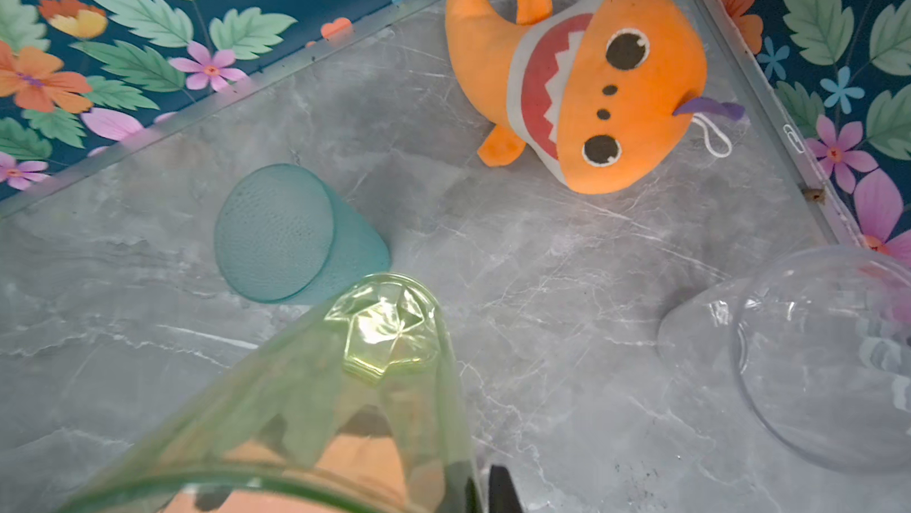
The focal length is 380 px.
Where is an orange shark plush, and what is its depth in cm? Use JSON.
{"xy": [582, 80], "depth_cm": 23.3}
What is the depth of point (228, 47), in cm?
37.0
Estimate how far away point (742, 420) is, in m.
0.272
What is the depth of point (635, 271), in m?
0.299
